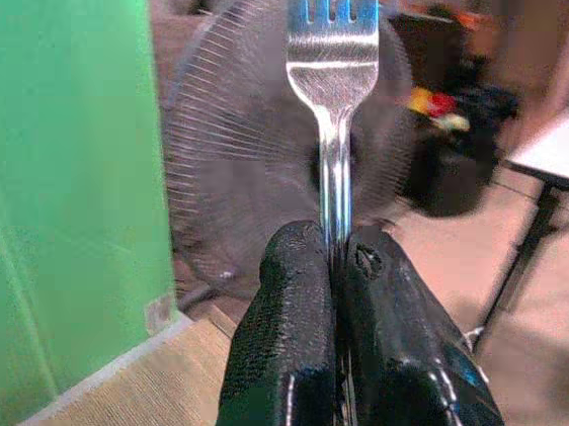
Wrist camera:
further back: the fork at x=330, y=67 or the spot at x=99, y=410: the spot at x=99, y=410
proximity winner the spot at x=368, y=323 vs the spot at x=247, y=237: the spot at x=368, y=323
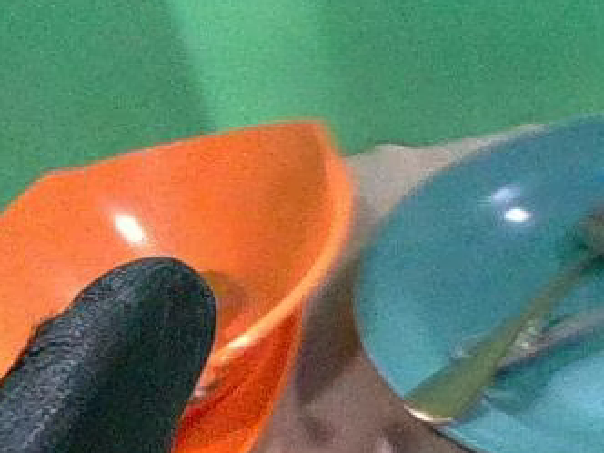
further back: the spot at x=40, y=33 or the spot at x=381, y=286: the spot at x=40, y=33
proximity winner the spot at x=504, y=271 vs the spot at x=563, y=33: the spot at x=504, y=271
